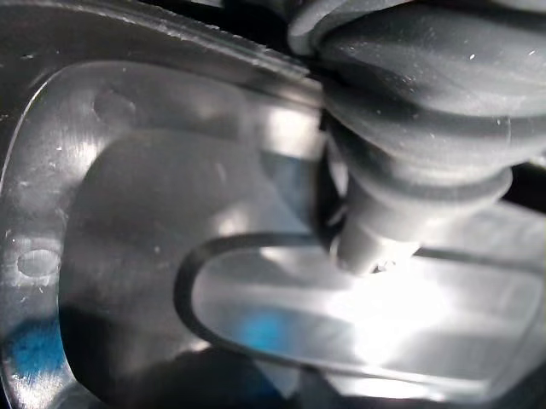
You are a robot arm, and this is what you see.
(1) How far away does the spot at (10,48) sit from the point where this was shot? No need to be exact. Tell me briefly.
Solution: About 0.07 m.
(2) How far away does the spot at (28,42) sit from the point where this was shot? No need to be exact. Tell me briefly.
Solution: About 0.07 m.
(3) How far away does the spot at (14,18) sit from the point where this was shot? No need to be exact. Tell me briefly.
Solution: About 0.06 m.
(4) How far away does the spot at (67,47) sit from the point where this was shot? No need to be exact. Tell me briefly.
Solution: About 0.08 m.
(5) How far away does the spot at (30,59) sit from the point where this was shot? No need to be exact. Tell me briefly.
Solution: About 0.08 m.
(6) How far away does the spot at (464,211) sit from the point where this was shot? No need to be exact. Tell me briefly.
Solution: About 0.06 m.
